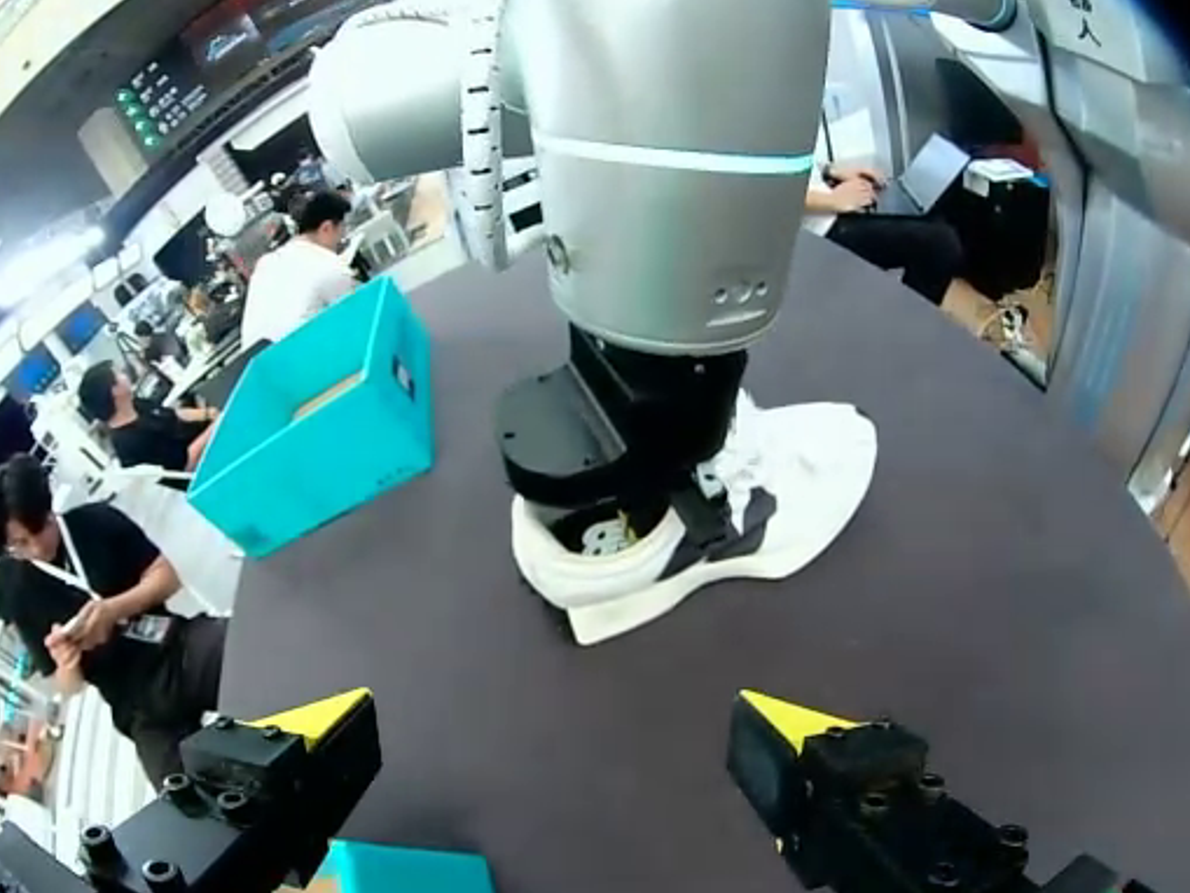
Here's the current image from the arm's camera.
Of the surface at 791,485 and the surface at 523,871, the surface at 523,871 is lower.
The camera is 0.33 m above the work surface.
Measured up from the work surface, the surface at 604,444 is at 0.18 m.
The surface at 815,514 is 0.04 m above the work surface.
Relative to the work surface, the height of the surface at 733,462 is 0.10 m.
